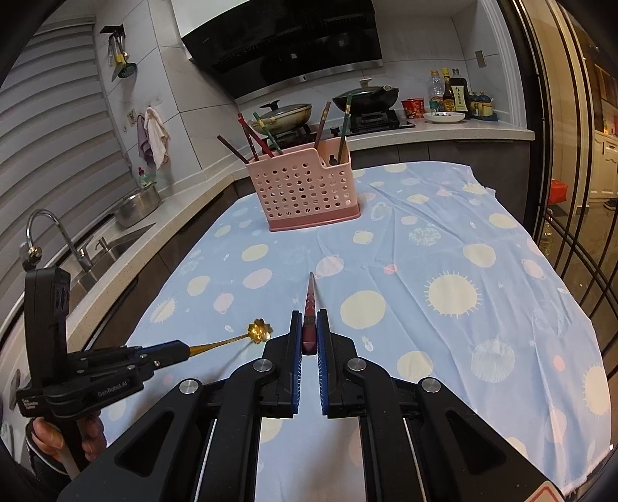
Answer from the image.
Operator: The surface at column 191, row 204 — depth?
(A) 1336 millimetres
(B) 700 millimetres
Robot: (B) 700 millimetres
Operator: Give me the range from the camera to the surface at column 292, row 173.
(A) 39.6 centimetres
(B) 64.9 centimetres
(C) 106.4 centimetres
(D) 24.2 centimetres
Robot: (A) 39.6 centimetres
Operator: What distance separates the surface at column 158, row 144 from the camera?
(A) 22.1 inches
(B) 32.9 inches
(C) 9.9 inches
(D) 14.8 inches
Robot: (B) 32.9 inches
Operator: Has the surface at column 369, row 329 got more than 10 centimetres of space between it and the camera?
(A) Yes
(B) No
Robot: (A) Yes
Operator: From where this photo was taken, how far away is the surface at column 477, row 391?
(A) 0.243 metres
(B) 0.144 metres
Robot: (B) 0.144 metres
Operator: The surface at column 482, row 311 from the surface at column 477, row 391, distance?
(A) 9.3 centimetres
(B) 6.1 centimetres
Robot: (A) 9.3 centimetres
